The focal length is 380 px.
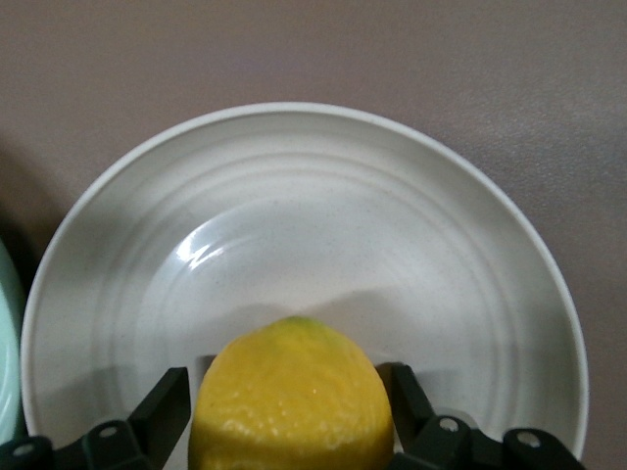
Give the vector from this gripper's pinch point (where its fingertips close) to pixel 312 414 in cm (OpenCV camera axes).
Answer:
(1.0, -1.6, -7.0)

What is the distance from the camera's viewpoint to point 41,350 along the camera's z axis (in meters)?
0.14

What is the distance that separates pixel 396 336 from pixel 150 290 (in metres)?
0.10

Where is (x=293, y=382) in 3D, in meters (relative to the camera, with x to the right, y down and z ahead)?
(-0.006, 0.037, 0.097)

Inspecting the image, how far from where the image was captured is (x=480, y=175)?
0.12 m

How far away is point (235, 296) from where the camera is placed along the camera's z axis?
148mm

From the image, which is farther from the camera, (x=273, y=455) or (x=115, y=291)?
(x=115, y=291)

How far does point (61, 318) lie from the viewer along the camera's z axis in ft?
0.46

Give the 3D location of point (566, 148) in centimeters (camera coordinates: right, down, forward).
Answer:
(9.1, -3.2, 13.7)

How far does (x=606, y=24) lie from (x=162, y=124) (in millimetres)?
167

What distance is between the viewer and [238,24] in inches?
5.70

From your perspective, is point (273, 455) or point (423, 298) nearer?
point (273, 455)

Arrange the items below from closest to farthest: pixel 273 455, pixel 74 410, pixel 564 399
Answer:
1. pixel 273 455
2. pixel 564 399
3. pixel 74 410

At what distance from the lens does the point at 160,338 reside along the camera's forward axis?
0.499 ft

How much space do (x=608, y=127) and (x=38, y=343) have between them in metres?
0.22

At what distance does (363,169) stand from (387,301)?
1.96 inches

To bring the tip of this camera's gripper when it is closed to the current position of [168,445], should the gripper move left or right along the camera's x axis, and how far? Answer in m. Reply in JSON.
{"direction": "left", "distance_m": 0.040}

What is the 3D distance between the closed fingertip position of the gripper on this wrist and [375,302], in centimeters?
5.3

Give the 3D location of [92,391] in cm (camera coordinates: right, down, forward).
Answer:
(-8.9, 6.2, 15.0)

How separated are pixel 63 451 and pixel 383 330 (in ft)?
0.35

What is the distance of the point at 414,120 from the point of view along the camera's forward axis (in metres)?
0.14

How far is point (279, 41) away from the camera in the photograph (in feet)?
0.47

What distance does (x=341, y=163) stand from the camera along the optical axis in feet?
0.44

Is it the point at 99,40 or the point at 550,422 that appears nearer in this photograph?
the point at 550,422

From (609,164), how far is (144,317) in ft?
0.61

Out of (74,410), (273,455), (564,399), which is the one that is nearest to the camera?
(273,455)
